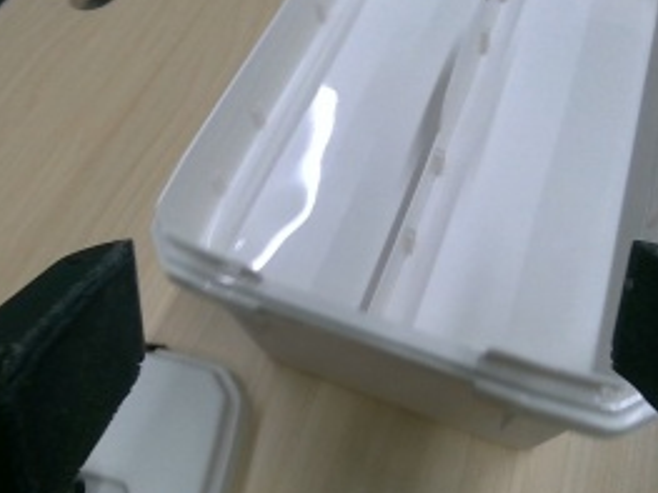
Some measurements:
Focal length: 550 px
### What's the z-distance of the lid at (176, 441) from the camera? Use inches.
That's 10.3 inches.

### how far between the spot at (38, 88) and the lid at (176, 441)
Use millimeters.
About 328 millimeters apart.

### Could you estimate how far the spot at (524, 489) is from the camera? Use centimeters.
About 26.1 centimeters from the camera.

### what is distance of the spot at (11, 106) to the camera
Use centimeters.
The depth is 43.4 centimeters.

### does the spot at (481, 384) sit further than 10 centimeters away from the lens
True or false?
True.

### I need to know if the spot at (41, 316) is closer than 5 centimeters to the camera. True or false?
False.

